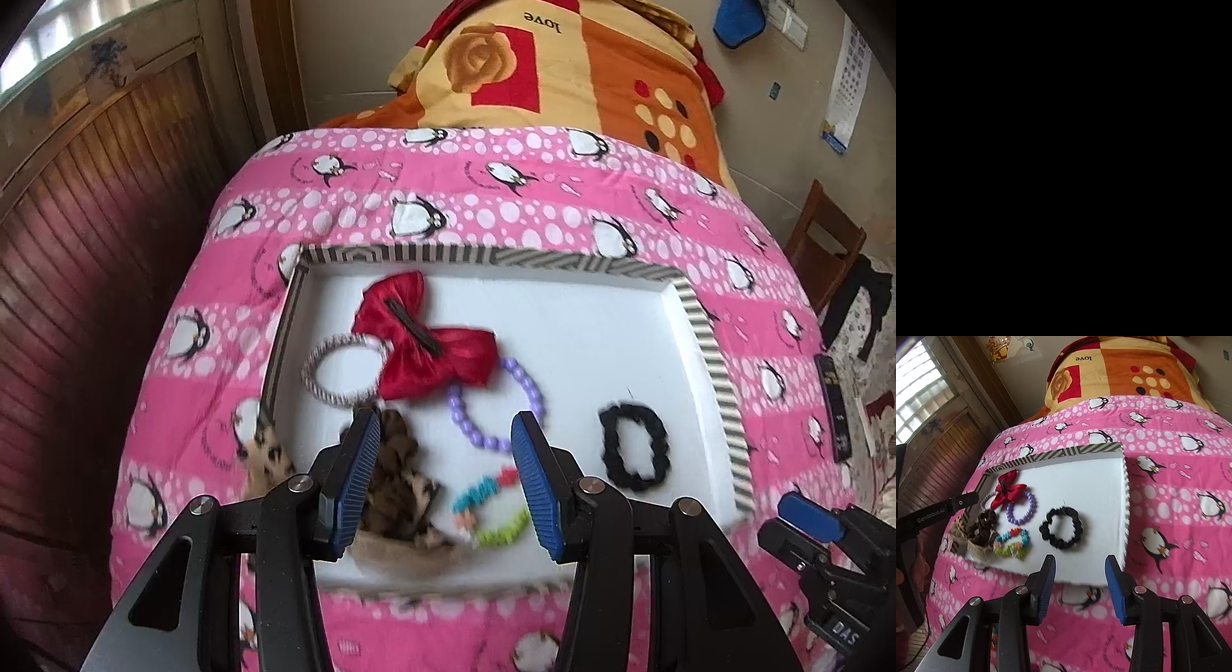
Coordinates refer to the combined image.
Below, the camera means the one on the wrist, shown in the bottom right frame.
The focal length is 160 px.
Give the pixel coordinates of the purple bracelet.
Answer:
[1022,507]

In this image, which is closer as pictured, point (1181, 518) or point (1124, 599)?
point (1124, 599)

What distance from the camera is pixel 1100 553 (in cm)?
19.5

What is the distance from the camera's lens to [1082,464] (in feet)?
0.974

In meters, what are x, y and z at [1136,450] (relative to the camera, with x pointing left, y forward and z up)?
(-0.134, 0.269, 0.105)

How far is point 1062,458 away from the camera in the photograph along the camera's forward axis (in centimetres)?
30.9

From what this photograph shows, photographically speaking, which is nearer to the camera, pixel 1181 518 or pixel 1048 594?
pixel 1048 594

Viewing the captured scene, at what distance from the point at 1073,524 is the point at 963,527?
0.226 m

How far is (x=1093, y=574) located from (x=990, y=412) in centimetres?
80.5

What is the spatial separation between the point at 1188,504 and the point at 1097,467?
169mm

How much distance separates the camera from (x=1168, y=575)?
0.480 feet

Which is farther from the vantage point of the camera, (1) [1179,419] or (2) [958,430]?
(2) [958,430]

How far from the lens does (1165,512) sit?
19.1 centimetres

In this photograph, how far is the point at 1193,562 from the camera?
0.139 metres

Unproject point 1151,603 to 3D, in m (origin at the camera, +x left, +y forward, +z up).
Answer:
(-0.041, 0.057, -0.047)

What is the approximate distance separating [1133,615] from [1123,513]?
16.9cm

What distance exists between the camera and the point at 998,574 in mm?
233

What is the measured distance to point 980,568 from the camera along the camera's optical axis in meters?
0.255
